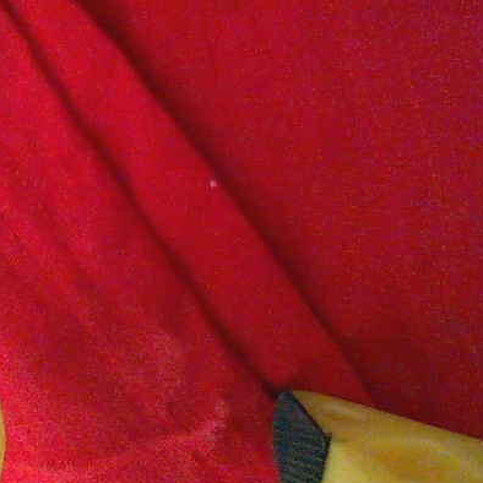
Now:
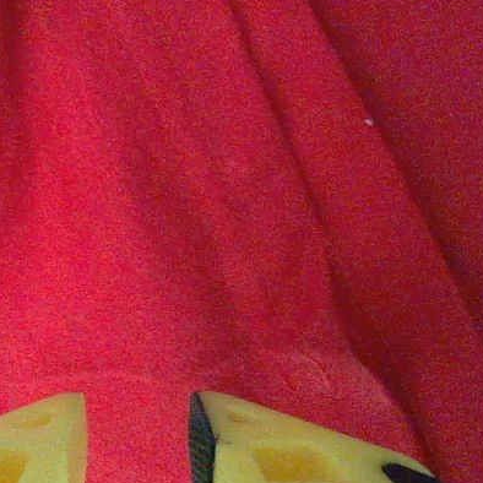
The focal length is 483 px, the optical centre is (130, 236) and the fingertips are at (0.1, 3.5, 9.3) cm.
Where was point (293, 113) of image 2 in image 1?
[133, 177]
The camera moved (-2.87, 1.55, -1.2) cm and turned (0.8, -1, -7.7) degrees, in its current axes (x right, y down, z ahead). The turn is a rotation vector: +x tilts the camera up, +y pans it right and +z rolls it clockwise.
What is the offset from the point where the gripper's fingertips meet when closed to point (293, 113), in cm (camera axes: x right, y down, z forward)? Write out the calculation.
In image 1: (133, 177)
Lens distortion: small
Corrected for the turn = (133, 177) rotated by (-0.8, 1, 7.7) degrees = (149, 185)
Parallax in x = 149 - 293 = -144 px
Pixels from centre = 149 - 130 = 19 px
Depth = (focal length · move right - pixels from centre · move ahead) / parallax = (483 · (-2.87) - 19 · (-1.2)) / (-144) = (-1386.21 - (-22.8)) / (-144) = -1363.41 / (-144) = 9.5 cm
Right of the camera = (x - centre x) · depth / focal length = (293 - 130) · 9.5 / 483 = 3.2 cm
Down from the camera = (y - centre y) · depth / focal length = (113 - 236) · 9.5 / 483 = -2.4 cm
Offset = (right, down, depth) - fingertips = (3.2, -2.4, 9.5) - (0.1, 3.5, 9.3) = (3.1, -5.9, 0.2) cm
Between the fingers? no
